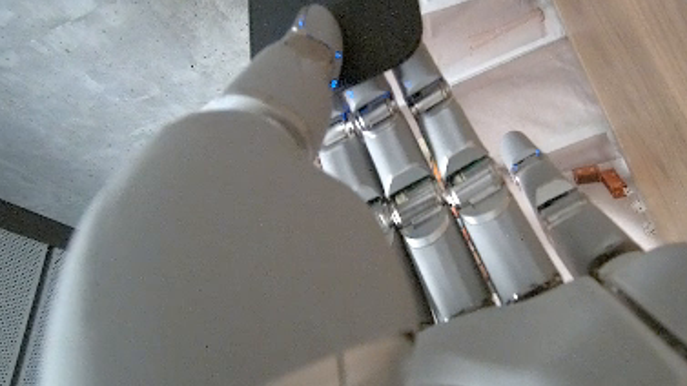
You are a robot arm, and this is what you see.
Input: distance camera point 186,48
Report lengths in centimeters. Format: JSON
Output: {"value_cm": 96.1}
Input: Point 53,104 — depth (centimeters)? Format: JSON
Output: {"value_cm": 108.1}
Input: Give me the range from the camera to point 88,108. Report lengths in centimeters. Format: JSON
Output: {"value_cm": 109.4}
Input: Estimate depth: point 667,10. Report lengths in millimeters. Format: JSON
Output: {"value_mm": 298}
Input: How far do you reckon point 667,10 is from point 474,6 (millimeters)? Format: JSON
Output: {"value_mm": 464}
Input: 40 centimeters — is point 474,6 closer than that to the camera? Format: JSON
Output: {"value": false}
